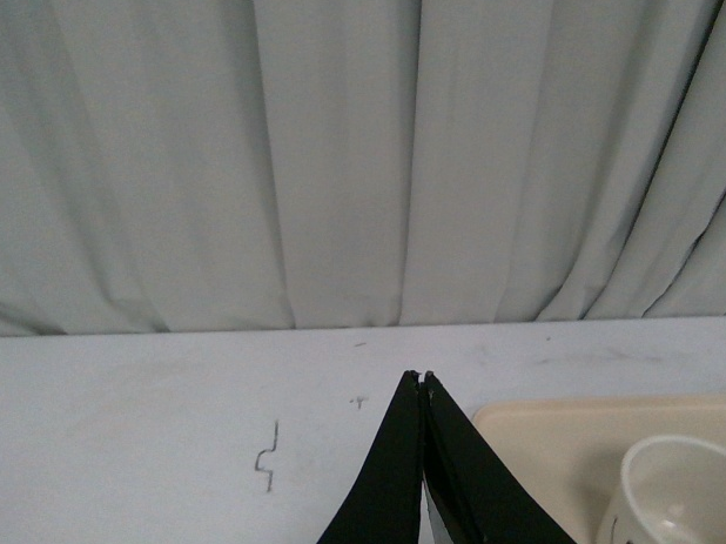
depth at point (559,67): 36.7 cm
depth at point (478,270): 47.5 cm
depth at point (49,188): 40.1 cm
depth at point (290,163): 39.1 cm
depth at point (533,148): 40.6 cm
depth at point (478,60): 34.8 cm
